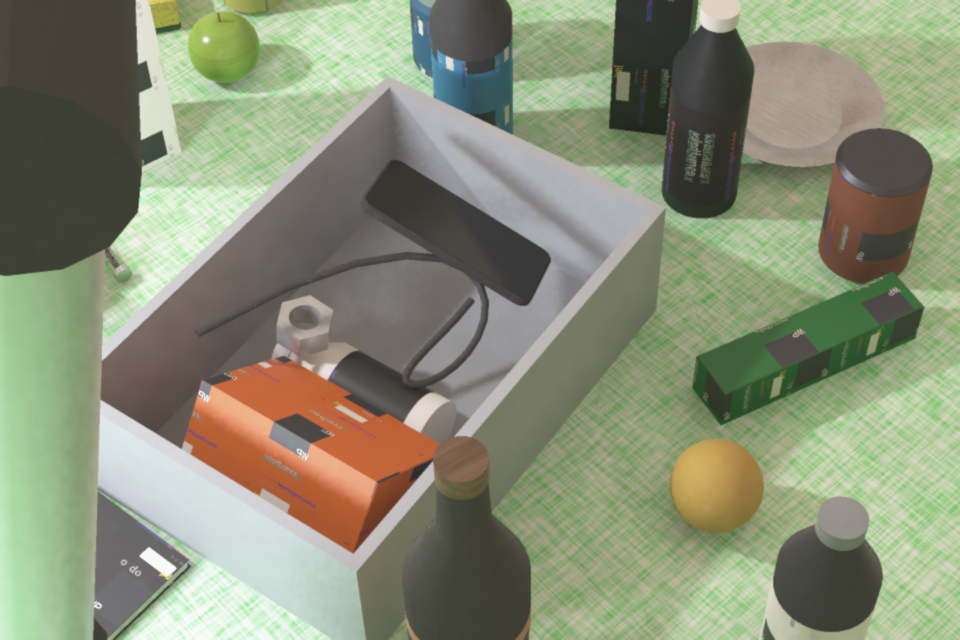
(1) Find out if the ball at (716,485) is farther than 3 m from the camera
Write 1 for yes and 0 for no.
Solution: 0
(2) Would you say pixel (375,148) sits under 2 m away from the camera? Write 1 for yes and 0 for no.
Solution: 1
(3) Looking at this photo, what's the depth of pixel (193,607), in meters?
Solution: 1.19 m.
